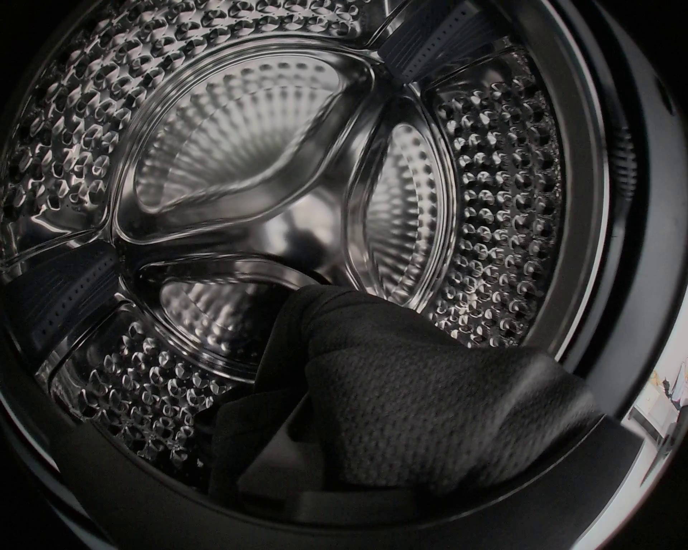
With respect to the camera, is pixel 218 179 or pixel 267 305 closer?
pixel 218 179

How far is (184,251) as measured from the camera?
172 millimetres

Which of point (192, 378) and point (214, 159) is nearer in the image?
point (214, 159)

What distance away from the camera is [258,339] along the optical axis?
0.829 ft

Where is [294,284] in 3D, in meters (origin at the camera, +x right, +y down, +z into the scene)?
(-0.058, 0.012, 0.215)

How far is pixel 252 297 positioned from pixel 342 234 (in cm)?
13.8

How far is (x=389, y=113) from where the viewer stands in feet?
0.652

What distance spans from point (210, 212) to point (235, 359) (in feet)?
0.722

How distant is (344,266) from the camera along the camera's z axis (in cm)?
23.3

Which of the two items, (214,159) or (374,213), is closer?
(214,159)

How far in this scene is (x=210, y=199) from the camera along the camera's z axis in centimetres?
16.3

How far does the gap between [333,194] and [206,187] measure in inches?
5.50

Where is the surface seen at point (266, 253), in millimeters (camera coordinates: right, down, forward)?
(-85, -23, 196)

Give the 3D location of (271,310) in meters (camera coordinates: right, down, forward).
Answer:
(-0.095, 0.048, 0.235)

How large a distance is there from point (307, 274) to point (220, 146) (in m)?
0.178

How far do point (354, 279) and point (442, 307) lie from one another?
0.560 feet

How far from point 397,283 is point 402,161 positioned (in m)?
0.188

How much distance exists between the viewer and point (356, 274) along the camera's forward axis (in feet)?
0.806

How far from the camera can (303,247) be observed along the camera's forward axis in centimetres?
20.3

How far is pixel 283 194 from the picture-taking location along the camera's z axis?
0.584 feet

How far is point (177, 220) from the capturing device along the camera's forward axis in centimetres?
16.0
